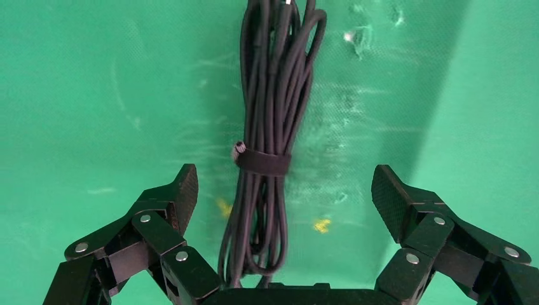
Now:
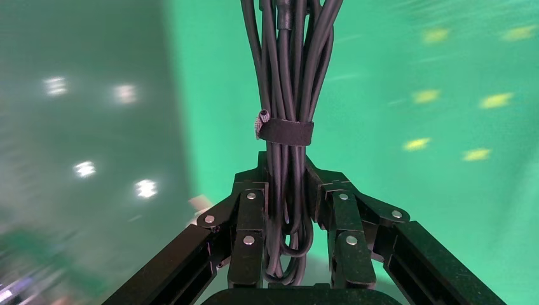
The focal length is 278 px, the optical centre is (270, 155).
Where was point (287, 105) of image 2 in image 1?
moved
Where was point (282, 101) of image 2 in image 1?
moved
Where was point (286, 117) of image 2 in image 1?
moved
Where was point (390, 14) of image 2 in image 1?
[207, 141]
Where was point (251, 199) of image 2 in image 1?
on the gripper
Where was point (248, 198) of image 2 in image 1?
on the gripper
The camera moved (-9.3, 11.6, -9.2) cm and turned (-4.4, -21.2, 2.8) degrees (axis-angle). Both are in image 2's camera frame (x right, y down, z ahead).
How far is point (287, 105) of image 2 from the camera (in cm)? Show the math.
In image 1: it moved, so can't triangulate
Depth ≈ 12.5 cm
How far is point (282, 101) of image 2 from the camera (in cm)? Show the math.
In image 1: it moved, so can't triangulate
Depth ≈ 12.5 cm
